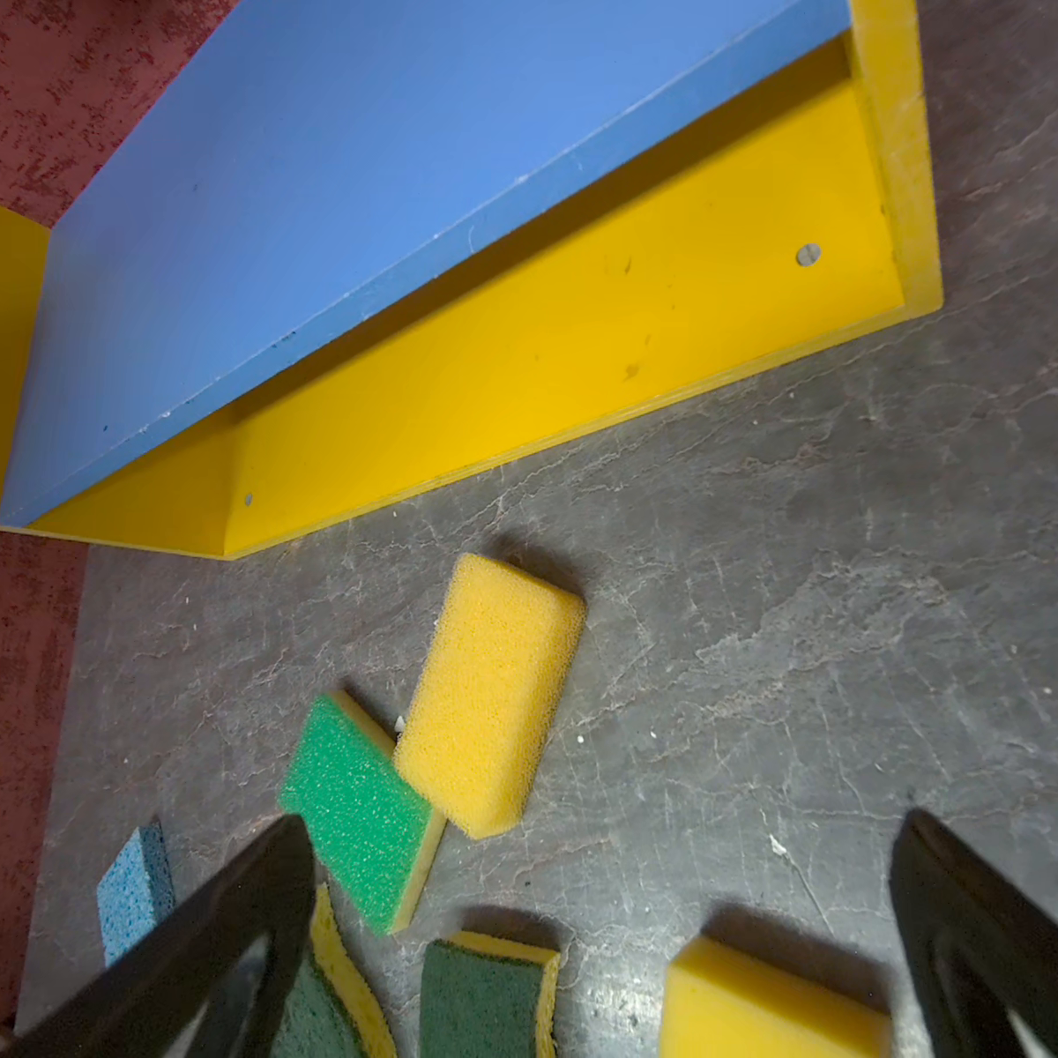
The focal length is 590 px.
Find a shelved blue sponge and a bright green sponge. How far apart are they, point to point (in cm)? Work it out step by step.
Shelved blue sponge: at (137, 890), depth ≈ 44.0 cm
Bright green sponge: at (371, 821), depth ≈ 31.7 cm
Offset across the image ≈ 24.5 cm
Depth offset = 44.0 - 31.7 = 12.3 cm
Total distance = √(offset across the image² + depth offset²) = √(24.5² + 12.3²) = 27.4 cm
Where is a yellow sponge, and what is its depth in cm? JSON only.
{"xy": [507, 633], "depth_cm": 28.3}
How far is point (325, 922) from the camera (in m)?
0.34
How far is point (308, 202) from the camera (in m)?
0.22
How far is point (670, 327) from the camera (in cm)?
28.0
